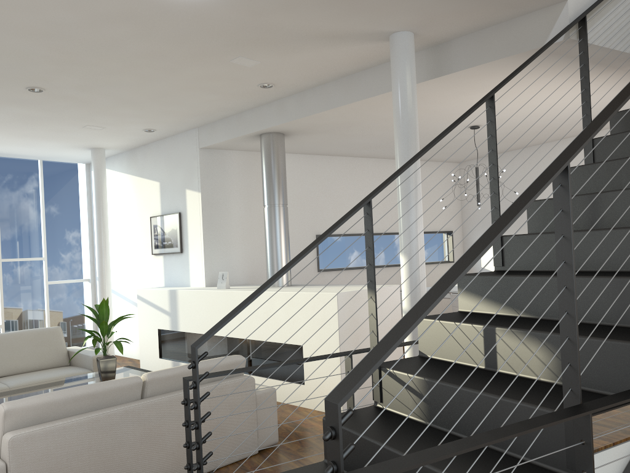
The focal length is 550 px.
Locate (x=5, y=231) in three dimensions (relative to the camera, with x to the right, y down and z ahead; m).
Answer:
(-3.58, -0.22, 6.30)

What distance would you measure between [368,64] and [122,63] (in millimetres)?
1628

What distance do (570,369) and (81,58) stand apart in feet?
10.7

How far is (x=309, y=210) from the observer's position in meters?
5.93

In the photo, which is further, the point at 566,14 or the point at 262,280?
the point at 262,280

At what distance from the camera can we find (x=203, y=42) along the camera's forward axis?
10.6 ft

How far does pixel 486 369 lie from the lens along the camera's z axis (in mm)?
2005

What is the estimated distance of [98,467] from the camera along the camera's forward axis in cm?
245

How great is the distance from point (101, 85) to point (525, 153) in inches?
178

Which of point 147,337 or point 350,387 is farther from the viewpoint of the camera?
point 147,337

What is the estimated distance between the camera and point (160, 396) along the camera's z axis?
2.70 meters

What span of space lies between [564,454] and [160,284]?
5.00 metres

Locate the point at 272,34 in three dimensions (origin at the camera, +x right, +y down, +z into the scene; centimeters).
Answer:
(-25, -126, 317)

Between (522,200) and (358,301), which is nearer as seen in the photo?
(522,200)

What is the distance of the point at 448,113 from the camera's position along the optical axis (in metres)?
4.42

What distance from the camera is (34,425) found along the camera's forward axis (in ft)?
7.59

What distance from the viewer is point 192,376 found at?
183 centimetres

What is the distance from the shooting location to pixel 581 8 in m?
2.96

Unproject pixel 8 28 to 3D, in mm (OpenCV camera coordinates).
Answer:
(-1643, -1189, 2922)

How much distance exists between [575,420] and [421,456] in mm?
517

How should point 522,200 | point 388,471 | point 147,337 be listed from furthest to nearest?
point 147,337 → point 522,200 → point 388,471

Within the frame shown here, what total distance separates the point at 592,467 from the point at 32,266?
6575 mm

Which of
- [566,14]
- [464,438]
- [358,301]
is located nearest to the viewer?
[464,438]
